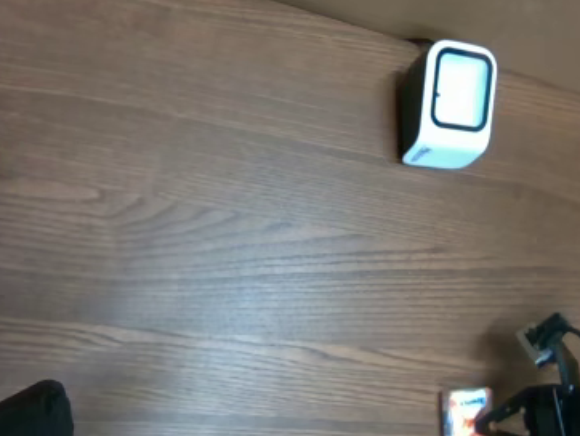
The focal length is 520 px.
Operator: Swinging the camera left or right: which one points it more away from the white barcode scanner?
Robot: Left.
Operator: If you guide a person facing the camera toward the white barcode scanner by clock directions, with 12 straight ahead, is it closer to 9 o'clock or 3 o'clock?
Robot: 9 o'clock.
